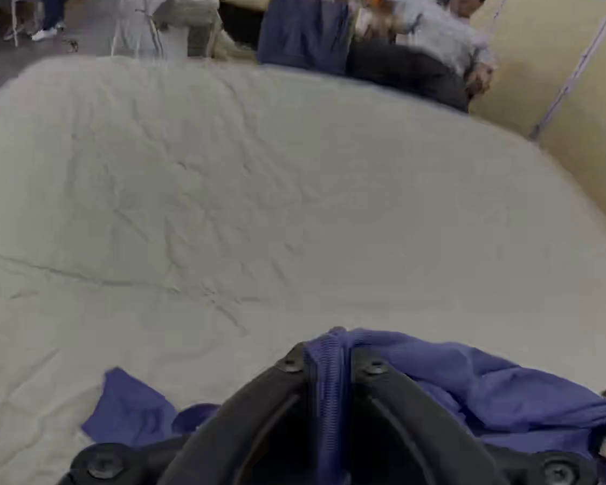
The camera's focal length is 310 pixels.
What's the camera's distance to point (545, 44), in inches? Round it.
48in

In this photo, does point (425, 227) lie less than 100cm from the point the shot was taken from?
yes

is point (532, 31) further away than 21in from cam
yes

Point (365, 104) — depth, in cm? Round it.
77cm

